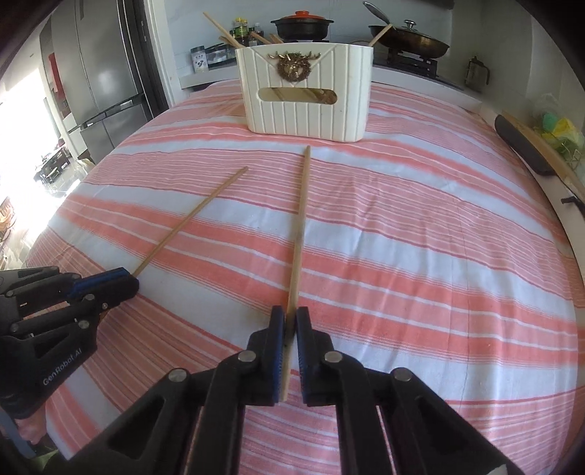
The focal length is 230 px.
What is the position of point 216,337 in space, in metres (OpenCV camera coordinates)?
(-0.043, 0.051, 0.123)

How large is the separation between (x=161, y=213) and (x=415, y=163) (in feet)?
0.92

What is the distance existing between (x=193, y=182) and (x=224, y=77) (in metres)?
0.64

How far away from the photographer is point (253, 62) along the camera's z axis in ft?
0.62

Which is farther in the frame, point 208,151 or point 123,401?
point 208,151

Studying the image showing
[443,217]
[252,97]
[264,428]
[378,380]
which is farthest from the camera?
[252,97]

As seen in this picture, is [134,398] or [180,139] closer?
[134,398]

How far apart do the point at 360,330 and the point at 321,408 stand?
50mm

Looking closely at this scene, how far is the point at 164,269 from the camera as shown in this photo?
0.15 metres

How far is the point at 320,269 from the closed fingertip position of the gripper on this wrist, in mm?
37

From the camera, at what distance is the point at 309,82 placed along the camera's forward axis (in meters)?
0.20

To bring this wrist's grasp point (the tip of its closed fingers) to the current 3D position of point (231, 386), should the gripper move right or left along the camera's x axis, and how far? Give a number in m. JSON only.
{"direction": "left", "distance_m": 0.019}

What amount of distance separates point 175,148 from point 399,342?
0.35 metres

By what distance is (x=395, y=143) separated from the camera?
24.0 centimetres

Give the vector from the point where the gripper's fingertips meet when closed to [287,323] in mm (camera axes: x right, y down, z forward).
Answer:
(-2, 4, -5)

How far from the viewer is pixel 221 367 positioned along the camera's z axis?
7.0 centimetres

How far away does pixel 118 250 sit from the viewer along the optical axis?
0.559ft

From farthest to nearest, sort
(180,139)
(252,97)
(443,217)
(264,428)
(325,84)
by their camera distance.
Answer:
1. (180,139)
2. (252,97)
3. (325,84)
4. (443,217)
5. (264,428)

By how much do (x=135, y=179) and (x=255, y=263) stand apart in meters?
0.23

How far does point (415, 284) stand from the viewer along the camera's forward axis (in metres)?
0.14

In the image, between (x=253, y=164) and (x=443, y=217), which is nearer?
(x=443, y=217)

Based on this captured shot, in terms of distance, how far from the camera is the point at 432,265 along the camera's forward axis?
0.14 meters

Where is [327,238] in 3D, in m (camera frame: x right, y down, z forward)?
(0.028, -0.011, 0.162)

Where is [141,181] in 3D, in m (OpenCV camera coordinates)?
(-0.192, -0.093, 0.237)

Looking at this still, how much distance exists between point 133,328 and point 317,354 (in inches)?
5.16

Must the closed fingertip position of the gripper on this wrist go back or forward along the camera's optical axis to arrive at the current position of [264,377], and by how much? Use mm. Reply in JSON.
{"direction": "back", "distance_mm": 59}

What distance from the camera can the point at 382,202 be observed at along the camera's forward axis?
0.18 meters
